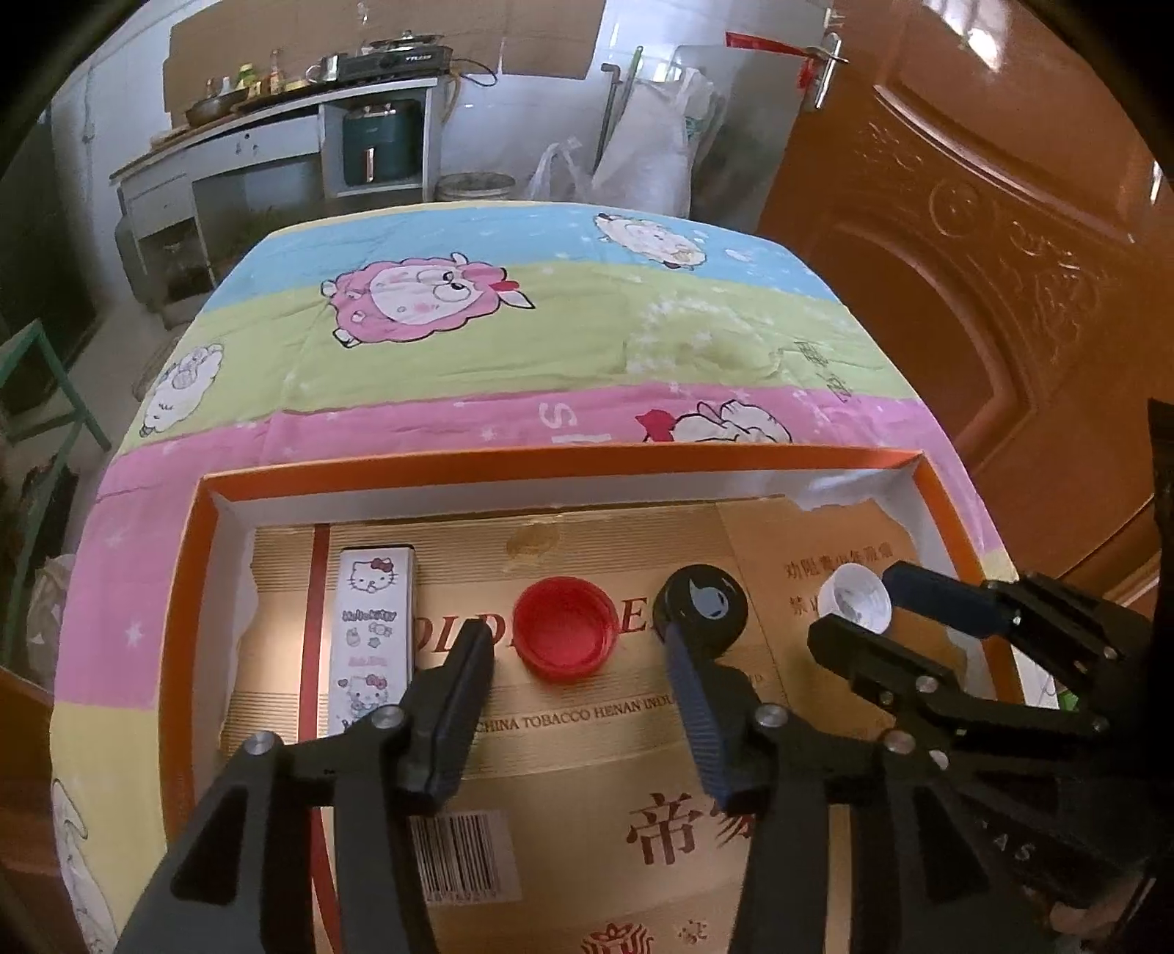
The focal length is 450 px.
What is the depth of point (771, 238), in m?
0.721
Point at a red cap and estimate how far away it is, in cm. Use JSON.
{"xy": [564, 621], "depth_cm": 13.2}
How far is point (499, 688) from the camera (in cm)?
12.2
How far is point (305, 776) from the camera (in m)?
0.061
